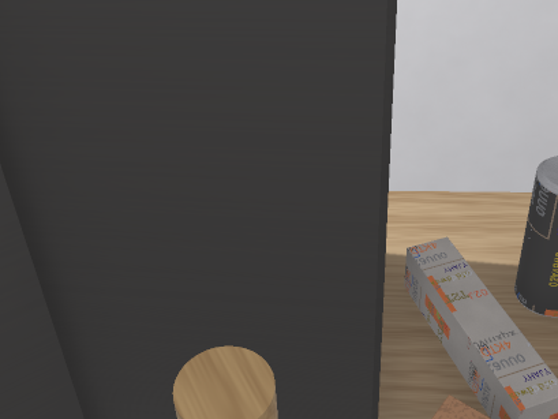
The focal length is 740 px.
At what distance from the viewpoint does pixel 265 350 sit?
38.3 centimetres

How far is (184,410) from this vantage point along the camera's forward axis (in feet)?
0.72

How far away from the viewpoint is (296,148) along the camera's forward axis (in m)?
0.30

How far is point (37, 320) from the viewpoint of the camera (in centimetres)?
37.1

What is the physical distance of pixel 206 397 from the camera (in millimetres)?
221

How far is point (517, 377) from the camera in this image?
0.53 m

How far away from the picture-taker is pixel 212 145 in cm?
30.4

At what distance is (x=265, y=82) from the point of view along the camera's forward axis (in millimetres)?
281
